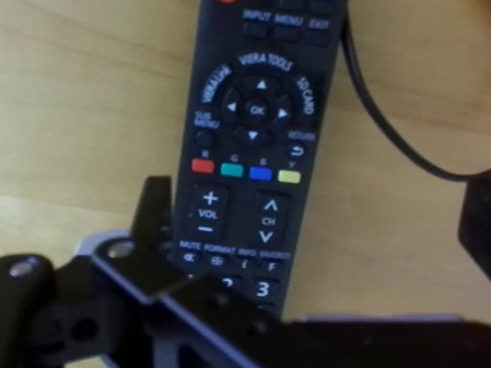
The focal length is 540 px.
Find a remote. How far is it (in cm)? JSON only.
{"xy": [273, 1], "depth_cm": 18.6}
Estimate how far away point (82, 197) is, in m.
0.232
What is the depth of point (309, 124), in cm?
19.8
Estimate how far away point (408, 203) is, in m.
0.240
